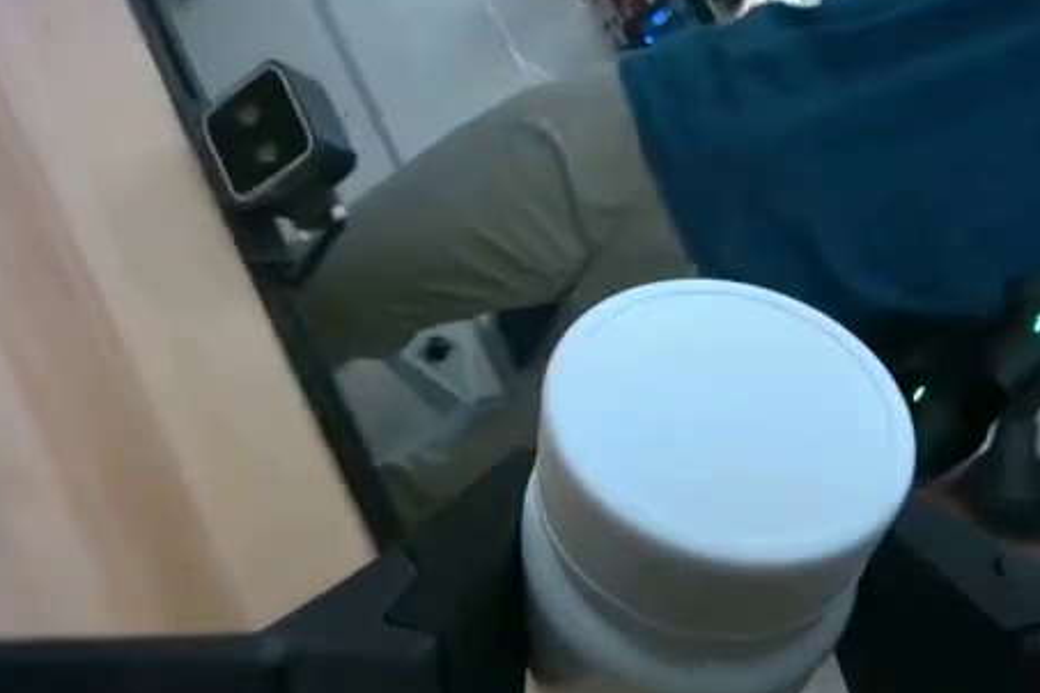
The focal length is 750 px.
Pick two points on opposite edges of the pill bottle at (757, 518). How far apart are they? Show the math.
True span ≈ 3.8 cm
Edges: (522, 518), (894, 518)
Apparent span = 894 − 522 = 372 px
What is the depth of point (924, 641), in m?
0.07
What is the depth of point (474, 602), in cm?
6.7
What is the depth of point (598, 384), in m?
0.08
